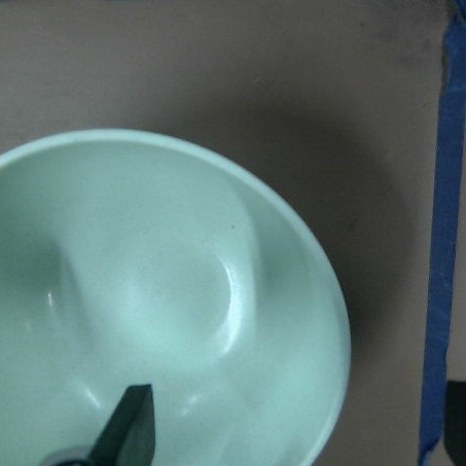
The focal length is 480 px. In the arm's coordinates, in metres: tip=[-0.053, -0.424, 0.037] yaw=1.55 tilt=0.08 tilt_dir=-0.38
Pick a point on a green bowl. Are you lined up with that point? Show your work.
Green bowl: at (105, 260)
Spot straight below the gripper: (297, 397)
Offset right in the picture ≈ -0.075 m
Offset up in the picture ≈ 0.039 m
Picture right, in the arm's axes = (cos(yaw), sin(yaw)) = (cos(1.55), sin(1.55)) = (0.021, 1.000)
Picture up, in the arm's axes = (-sin(yaw), cos(yaw)) = (-1.000, 0.021)
Move = offset right * picture right + offset up * picture up = -0.075 * (0.021, 1.000) + 0.039 * (-1.000, 0.021) = (-0.041, -0.074) m
Goal = tip + move = (-0.053, -0.424) + (-0.041, -0.074) = (-0.094, -0.498) m
Length of the move = sqrt((-0.041)^2 + (-0.074)^2) = 0.085 m
Lined up (within 0.02 m)? 0.085 >= 0.02, so no
